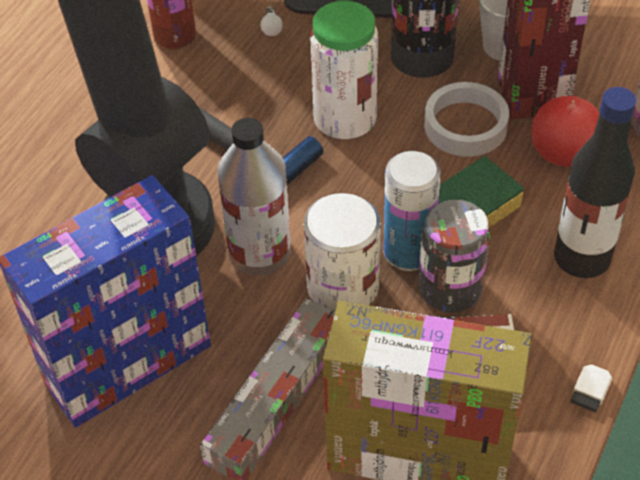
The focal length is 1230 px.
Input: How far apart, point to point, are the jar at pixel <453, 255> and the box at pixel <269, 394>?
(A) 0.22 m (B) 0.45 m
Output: (A) 0.22 m
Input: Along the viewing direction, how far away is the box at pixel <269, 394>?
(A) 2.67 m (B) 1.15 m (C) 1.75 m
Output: (B) 1.15 m
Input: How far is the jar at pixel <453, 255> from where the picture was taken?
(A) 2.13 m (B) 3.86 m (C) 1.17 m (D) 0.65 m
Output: (C) 1.17 m
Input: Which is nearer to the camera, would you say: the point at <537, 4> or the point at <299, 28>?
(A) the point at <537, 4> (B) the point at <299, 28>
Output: (A) the point at <537, 4>
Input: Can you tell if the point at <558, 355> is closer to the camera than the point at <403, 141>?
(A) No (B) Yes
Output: (B) Yes
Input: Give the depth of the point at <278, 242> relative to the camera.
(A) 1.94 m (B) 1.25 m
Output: (B) 1.25 m
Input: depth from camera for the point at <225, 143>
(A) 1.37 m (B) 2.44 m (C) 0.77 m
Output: (A) 1.37 m
